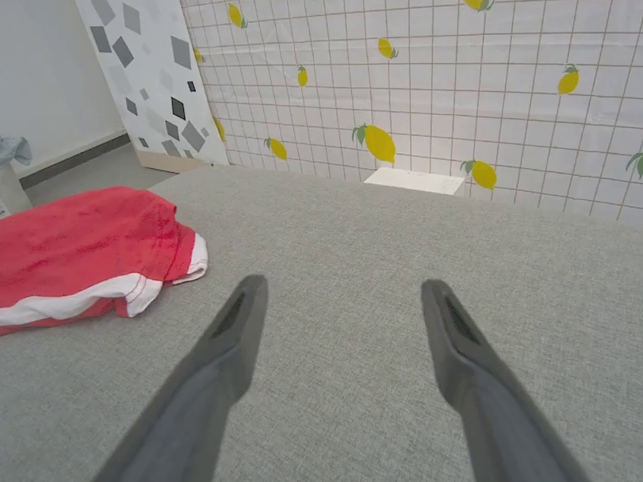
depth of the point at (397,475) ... 16.5 centimeters
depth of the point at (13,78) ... 145.4 centimeters
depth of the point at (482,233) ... 30.9 centimeters
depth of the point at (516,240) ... 29.5 centimeters
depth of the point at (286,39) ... 89.7 centimeters
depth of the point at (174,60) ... 112.9 centimeters
